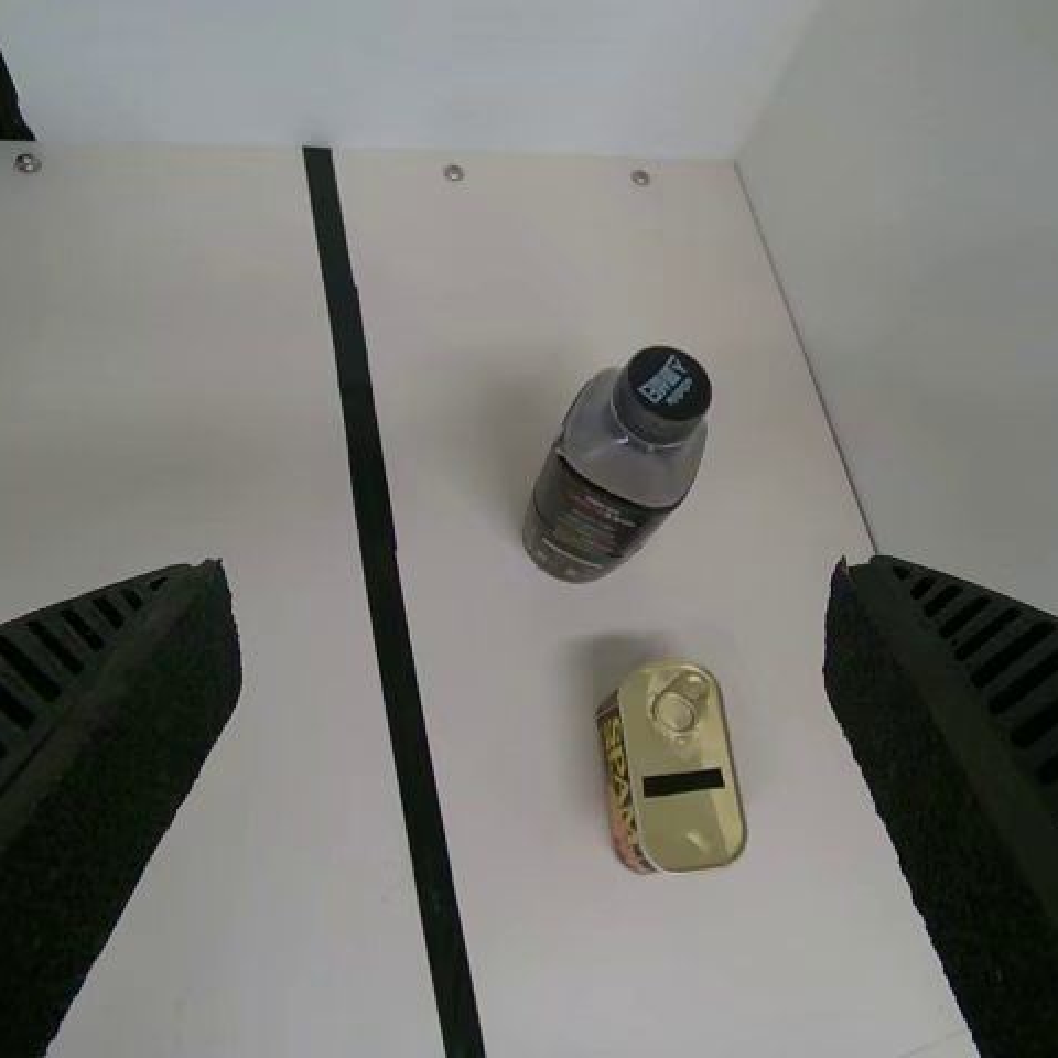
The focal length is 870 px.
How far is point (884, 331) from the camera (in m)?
0.537
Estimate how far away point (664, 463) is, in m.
0.383
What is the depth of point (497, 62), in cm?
55.1
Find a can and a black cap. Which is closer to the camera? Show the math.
Can: pixel (673, 792), depth ≈ 41.8 cm
Black cap: pixel (664, 386), depth ≈ 36.4 cm
Comparison: 36.4 < 41.8
Closer: black cap
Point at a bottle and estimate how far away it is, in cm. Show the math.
Location: (624, 457)
Endpoints: (559, 436), (684, 495)
Size in pixels = √((684 - 559)² + (495 - 436)²) = 138 px
Physical size ≈ 6.3 cm
Distance from the camera = focal length · physical size / size in pixels = 870 · 6.3 / 138 = 39.7 cm
